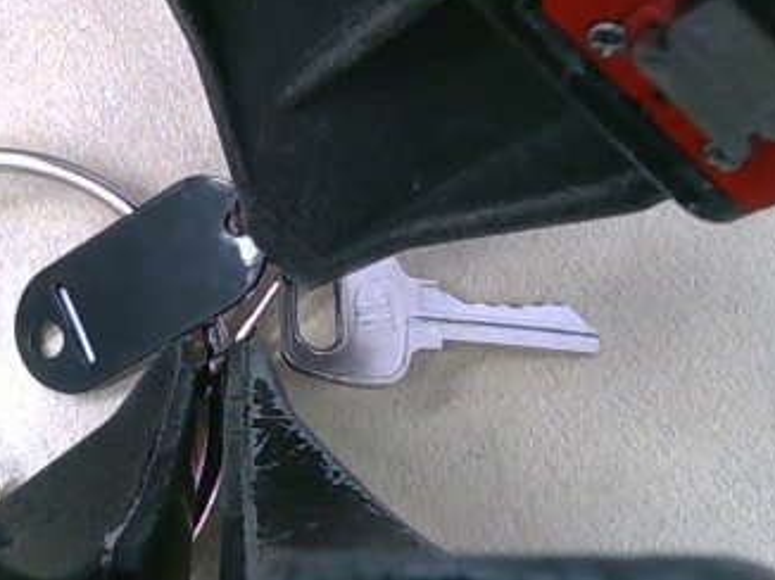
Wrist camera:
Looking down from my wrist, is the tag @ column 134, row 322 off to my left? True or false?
True
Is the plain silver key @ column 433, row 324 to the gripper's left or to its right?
Right
